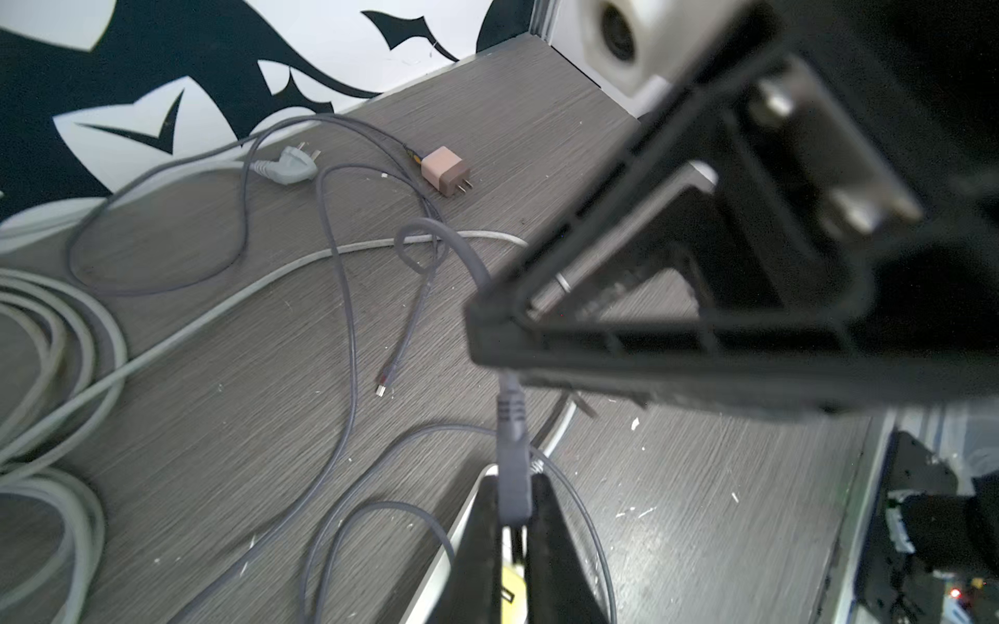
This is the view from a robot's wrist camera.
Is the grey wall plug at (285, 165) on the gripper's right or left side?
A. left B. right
A
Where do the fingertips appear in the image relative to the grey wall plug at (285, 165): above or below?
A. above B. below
B
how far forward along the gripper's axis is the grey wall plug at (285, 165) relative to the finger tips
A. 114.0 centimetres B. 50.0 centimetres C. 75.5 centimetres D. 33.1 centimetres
D
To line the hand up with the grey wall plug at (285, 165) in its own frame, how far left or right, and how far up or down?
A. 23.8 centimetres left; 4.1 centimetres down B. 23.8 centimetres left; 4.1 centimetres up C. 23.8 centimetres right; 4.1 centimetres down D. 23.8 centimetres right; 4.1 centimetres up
B
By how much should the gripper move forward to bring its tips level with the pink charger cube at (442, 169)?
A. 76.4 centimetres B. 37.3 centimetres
B
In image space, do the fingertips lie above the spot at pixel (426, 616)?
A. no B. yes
B
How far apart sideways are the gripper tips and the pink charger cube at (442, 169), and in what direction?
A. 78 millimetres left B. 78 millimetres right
A
